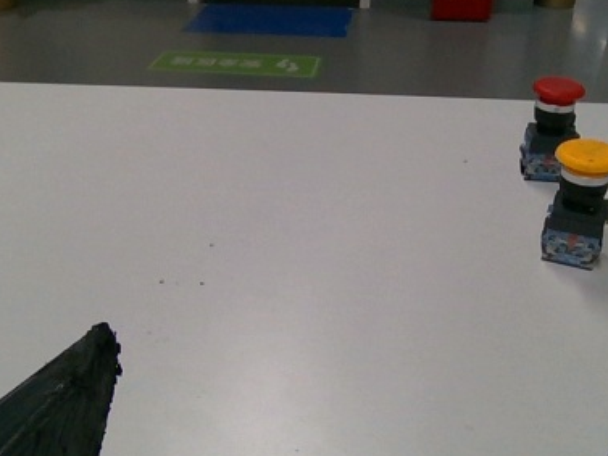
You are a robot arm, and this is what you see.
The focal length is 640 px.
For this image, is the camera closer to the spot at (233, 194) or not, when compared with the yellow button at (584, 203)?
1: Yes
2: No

2

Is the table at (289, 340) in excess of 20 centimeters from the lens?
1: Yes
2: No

1

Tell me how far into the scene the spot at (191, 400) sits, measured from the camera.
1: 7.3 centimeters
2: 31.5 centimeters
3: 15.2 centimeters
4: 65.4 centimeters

2

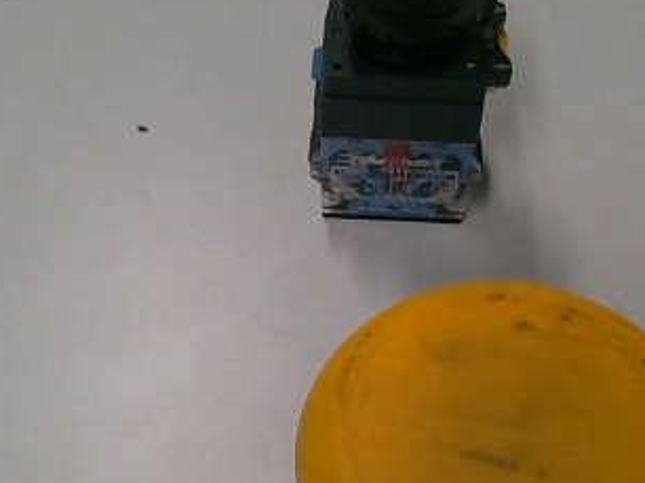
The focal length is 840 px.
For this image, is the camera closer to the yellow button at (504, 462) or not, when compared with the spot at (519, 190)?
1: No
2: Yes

2

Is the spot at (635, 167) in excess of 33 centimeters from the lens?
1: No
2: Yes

1

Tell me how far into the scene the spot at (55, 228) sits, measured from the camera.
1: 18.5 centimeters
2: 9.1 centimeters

1

